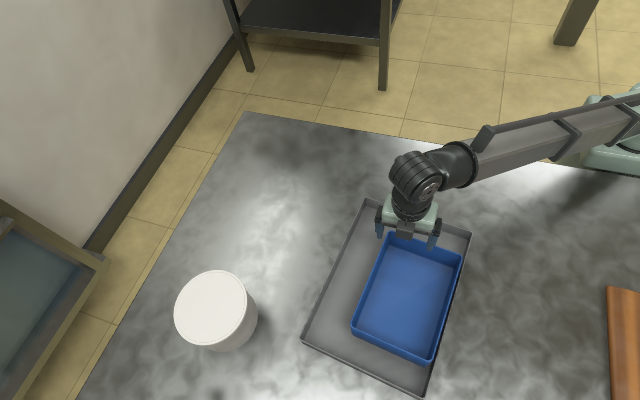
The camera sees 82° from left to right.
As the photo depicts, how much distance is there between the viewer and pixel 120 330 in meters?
1.027

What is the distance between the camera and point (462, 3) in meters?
3.127

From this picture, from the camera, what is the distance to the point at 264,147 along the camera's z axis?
132.4 cm

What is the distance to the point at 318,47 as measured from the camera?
3.032 meters

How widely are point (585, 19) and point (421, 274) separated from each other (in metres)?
2.588

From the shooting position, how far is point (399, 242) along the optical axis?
40.31 inches

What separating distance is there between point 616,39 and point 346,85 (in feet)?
6.559

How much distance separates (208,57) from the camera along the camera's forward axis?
2.832 metres

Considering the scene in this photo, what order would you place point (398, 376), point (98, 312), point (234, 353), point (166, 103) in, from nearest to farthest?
point (398, 376)
point (234, 353)
point (98, 312)
point (166, 103)

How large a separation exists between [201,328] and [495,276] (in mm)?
770

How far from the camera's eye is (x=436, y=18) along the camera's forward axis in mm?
3059

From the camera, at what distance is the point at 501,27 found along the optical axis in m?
2.905

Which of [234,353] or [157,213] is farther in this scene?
[157,213]

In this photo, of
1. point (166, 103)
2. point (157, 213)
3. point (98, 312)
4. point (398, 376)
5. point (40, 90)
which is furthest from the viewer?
point (166, 103)

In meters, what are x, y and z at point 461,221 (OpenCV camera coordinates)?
(0.418, 0.063, 1.084)

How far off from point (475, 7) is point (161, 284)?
3.253 meters

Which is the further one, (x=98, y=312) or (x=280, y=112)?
(x=280, y=112)

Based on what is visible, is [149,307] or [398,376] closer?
[398,376]

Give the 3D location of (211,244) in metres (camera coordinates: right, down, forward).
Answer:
(-0.336, 0.138, 1.138)

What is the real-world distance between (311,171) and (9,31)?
1447mm

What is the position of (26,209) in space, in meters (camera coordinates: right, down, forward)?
(-1.415, 0.046, 1.770)

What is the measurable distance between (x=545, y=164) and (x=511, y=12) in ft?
8.098

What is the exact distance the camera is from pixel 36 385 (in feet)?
6.082
